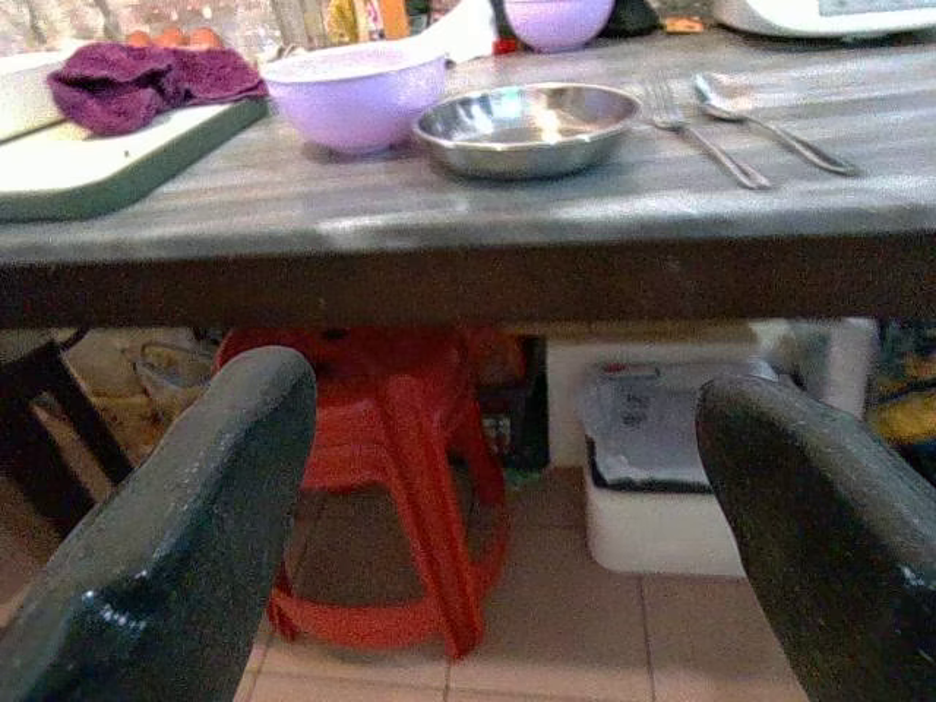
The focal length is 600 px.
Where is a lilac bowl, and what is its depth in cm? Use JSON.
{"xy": [356, 98], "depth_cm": 41.0}
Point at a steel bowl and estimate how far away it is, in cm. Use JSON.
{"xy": [593, 116], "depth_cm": 43.8}
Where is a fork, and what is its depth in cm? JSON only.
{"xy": [667, 117], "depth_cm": 47.9}
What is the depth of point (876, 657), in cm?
6.1
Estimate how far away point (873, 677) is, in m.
0.06
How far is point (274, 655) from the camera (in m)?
0.91
